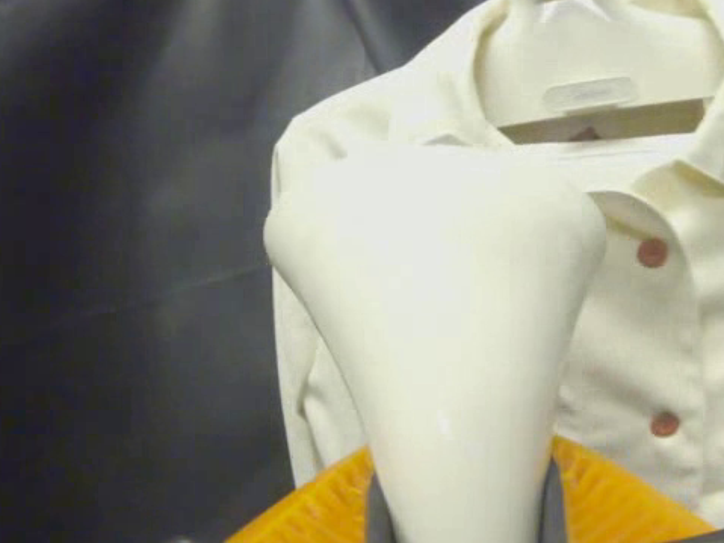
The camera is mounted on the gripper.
Which one is closer to the lens, the surface at x=591, y=27 or the surface at x=371, y=501, in this image?
(A) the surface at x=591, y=27
(B) the surface at x=371, y=501
Answer:
B
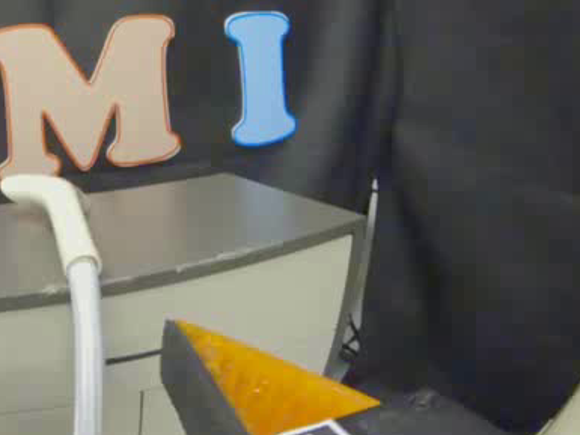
Which one is closer to the lens, the surface at x=124, y=11 or the surface at x=113, y=402, in this image?
(A) the surface at x=124, y=11
(B) the surface at x=113, y=402
Answer:
B
